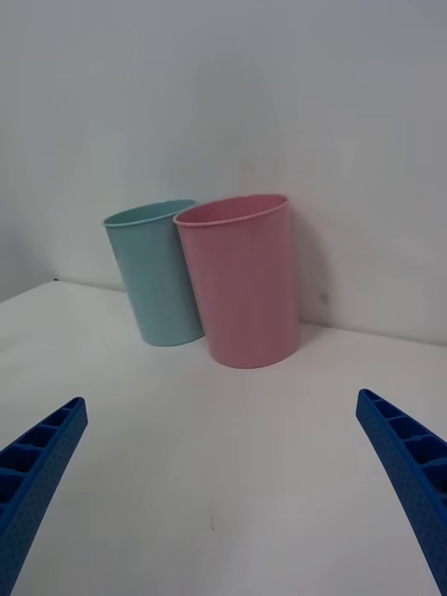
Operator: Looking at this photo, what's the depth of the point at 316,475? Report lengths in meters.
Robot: The camera is 0.356m from the point at 316,475.
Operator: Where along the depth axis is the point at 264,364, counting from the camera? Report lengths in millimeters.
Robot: Somewhere near 533mm.
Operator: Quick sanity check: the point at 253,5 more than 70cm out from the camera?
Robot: no
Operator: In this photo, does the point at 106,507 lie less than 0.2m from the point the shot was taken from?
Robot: no
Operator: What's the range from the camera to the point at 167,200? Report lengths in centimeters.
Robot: About 68.6cm from the camera.
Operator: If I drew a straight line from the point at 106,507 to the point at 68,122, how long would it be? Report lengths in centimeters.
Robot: Just about 76.6cm.
